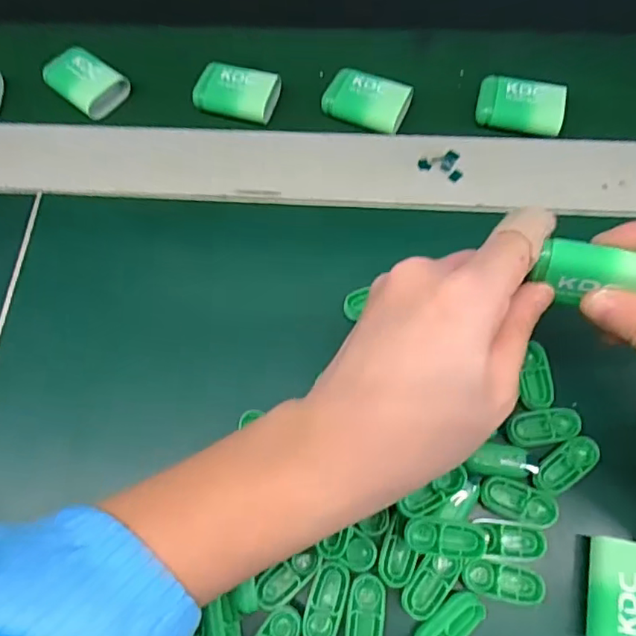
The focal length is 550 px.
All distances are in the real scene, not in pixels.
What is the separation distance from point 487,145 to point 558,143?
43mm

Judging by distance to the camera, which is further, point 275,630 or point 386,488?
point 275,630

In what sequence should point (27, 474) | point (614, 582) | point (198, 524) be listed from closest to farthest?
point (198, 524)
point (614, 582)
point (27, 474)

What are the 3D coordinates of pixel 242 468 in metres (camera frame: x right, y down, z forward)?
(-0.026, 0.052, 0.189)

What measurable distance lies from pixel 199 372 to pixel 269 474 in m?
0.131

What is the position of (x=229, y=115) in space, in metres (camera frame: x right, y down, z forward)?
(-0.057, -0.130, 0.348)

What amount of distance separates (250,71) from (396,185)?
4.82 inches

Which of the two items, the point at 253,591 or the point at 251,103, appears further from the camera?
the point at 251,103

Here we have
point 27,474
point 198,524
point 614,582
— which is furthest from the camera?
point 27,474

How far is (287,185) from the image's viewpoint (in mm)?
326

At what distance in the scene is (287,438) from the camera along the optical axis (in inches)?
7.65

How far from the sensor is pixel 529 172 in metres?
0.324

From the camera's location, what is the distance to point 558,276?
21.5 centimetres

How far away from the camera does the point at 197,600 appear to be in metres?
0.183

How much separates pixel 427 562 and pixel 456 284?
13.4cm

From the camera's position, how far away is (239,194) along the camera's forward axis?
32.6 cm

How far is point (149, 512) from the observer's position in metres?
0.190

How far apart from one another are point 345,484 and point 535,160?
0.785 ft

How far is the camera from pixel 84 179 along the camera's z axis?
0.329 m

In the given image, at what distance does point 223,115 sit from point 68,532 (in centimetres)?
26.2

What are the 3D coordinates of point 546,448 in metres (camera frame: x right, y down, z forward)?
(0.108, 0.062, 0.258)

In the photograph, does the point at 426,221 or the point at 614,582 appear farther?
the point at 426,221

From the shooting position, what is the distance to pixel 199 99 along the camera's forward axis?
0.348 metres
